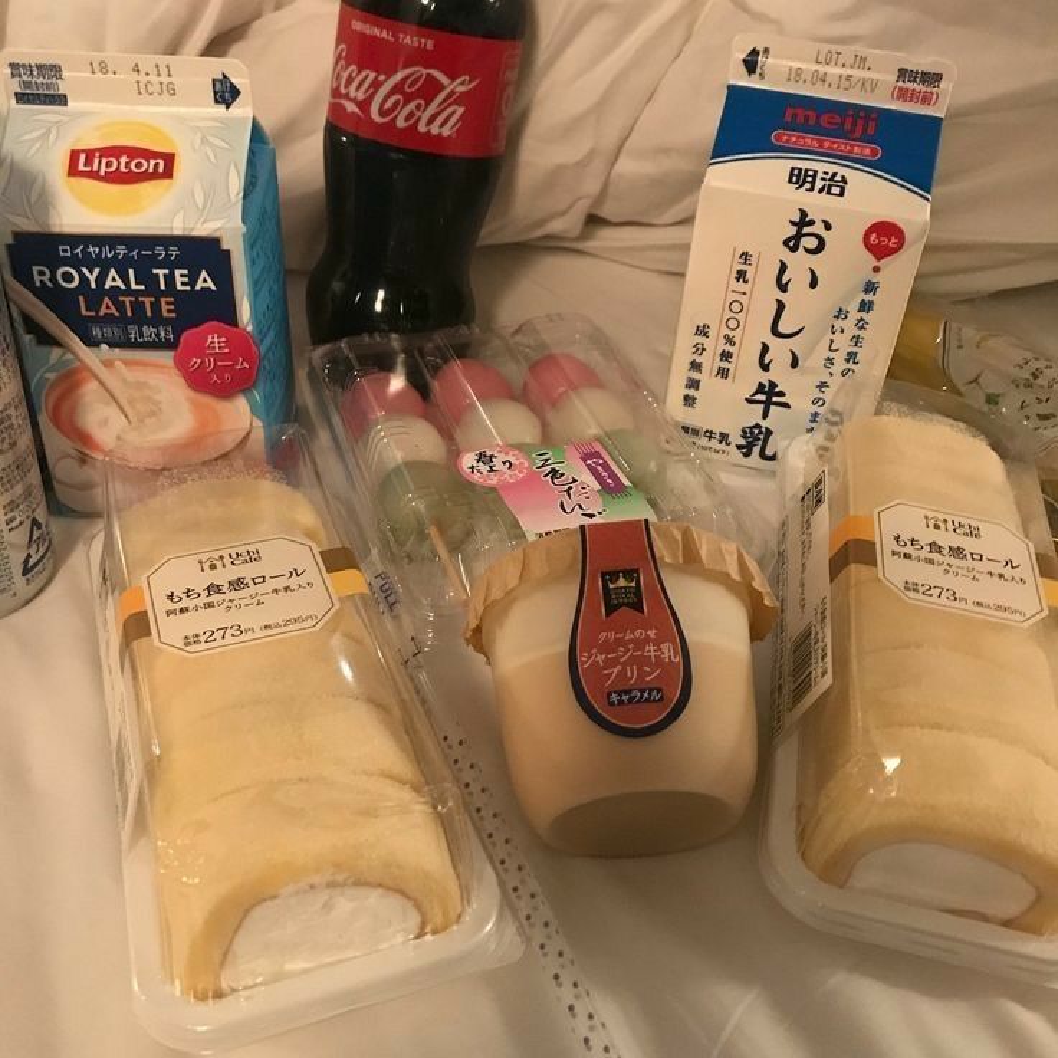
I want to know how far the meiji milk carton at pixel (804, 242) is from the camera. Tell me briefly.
About 478 millimetres from the camera.
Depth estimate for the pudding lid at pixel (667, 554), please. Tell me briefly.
That's 409 millimetres.
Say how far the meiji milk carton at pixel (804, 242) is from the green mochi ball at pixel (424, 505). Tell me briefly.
Around 139 millimetres, point to point.
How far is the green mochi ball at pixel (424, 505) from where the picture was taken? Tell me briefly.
465 millimetres, roughly.
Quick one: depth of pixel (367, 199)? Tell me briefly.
Its depth is about 526 millimetres.
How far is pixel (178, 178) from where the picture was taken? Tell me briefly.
Approximately 441 millimetres.
